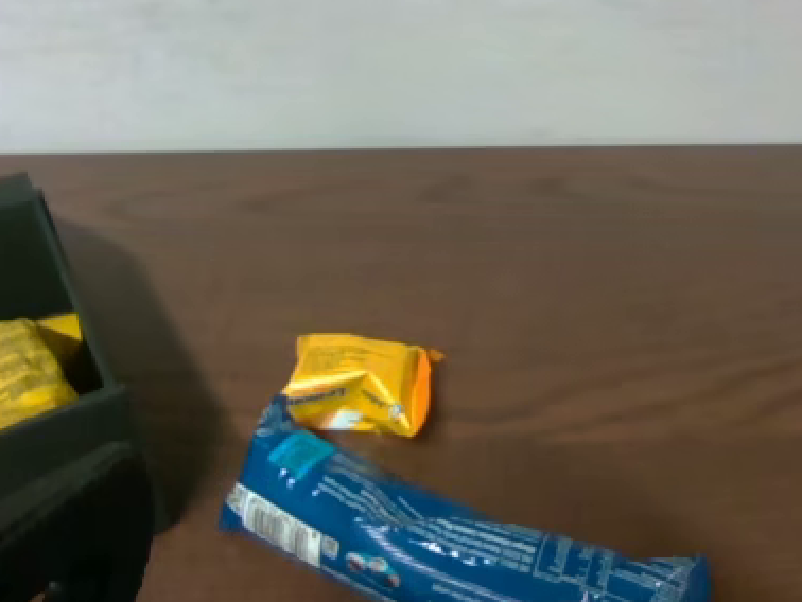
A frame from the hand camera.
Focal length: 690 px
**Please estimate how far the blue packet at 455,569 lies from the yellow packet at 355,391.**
10.6 centimetres

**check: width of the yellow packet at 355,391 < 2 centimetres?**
no

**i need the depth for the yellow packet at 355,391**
Somewhere near 30.8 centimetres.

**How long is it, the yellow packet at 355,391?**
I'd put the yellow packet at 355,391 at 6.2 centimetres.

